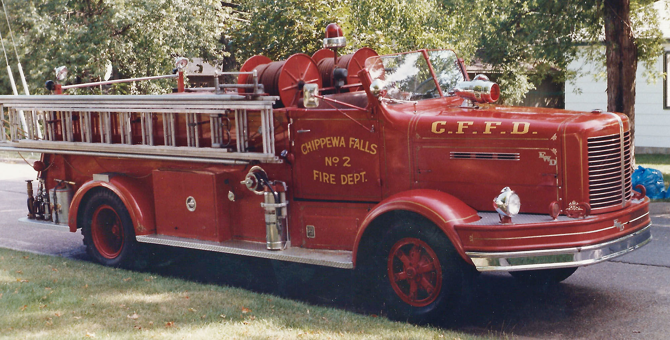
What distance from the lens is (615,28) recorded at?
11875 mm

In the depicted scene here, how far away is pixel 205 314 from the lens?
228 inches

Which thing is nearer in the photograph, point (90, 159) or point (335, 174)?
point (335, 174)

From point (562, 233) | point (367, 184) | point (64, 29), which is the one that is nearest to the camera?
point (562, 233)

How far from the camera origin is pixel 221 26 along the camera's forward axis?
2302 centimetres

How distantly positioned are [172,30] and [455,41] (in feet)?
27.2

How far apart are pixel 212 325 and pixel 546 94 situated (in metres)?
19.2

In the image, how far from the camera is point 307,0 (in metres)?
14.1

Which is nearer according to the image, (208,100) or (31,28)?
(208,100)

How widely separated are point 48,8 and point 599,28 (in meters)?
15.8

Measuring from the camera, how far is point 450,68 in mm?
7055

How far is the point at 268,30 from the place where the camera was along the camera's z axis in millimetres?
14672

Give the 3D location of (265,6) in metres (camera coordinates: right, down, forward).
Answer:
(-1.47, -3.45, 15.00)

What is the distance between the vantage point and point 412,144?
5984 millimetres

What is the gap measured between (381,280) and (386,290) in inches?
3.6

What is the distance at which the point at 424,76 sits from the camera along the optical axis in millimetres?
6840

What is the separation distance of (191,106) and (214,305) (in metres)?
2.03

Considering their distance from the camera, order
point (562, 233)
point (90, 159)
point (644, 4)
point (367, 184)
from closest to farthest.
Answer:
point (562, 233), point (367, 184), point (90, 159), point (644, 4)

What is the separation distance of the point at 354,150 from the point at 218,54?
761 inches

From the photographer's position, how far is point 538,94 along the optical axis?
2292 cm

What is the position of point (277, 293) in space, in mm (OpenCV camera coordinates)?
(-553, 1193, 6844)

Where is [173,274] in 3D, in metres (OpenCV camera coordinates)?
(-1.77, 1.14, 7.77)

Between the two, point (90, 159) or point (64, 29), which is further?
point (64, 29)
